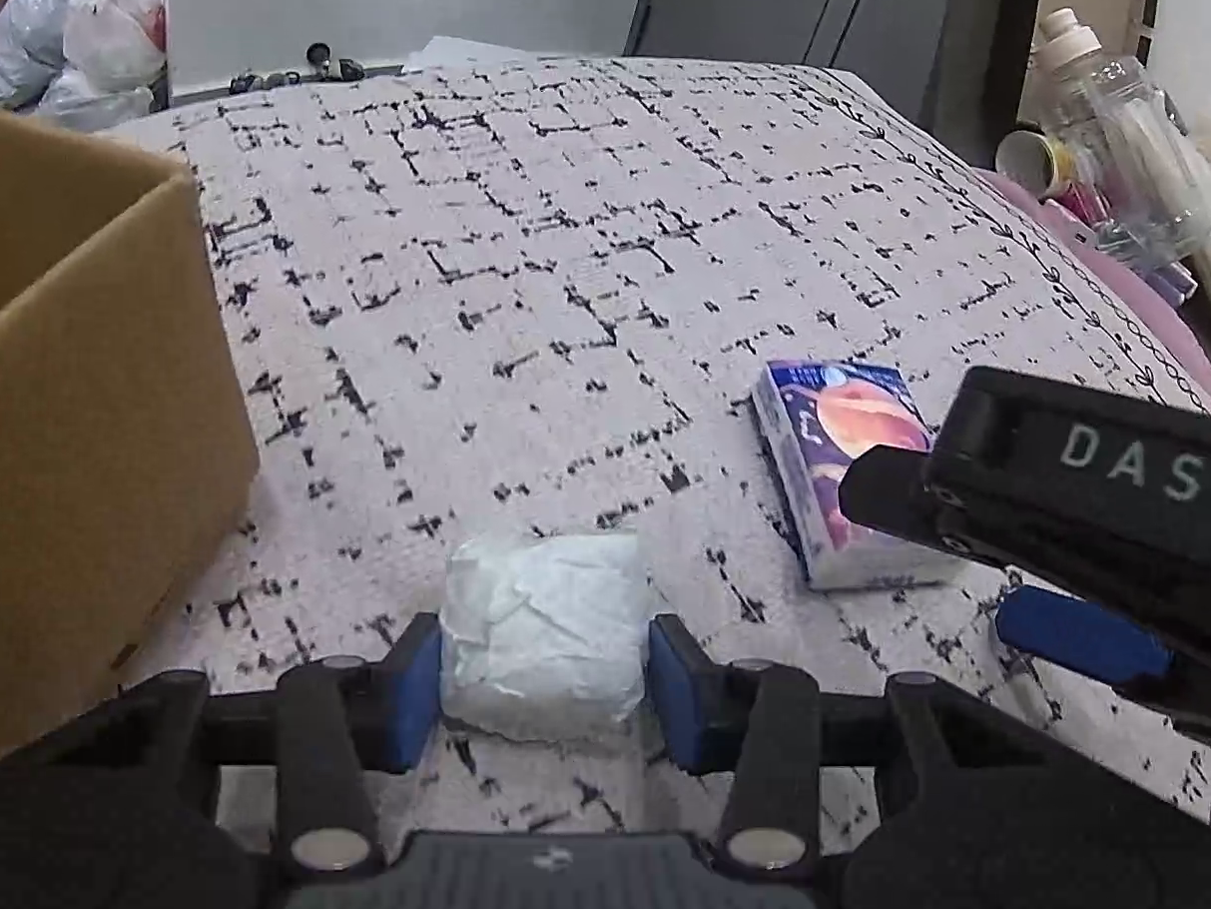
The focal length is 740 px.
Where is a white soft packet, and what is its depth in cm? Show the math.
Pixel: (543, 623)
Edge pixels: (544, 538), (546, 740)
Size in pixels = √((546 − 544)² + (740 − 538)²) = 202 px
Physical size ≈ 3.9 cm
Distance = focal length × physical size ÷ size in pixels = 740 × 3.9 ÷ 202 = 14.3 cm
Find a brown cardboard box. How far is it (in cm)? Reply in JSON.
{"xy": [5, 285], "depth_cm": 14.8}
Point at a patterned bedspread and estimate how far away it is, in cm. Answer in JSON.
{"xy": [504, 299], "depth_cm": 23.0}
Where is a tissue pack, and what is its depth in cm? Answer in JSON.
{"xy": [820, 412], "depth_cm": 19.9}
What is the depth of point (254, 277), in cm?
22.2
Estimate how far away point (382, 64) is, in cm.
114.9
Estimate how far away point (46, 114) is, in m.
0.937
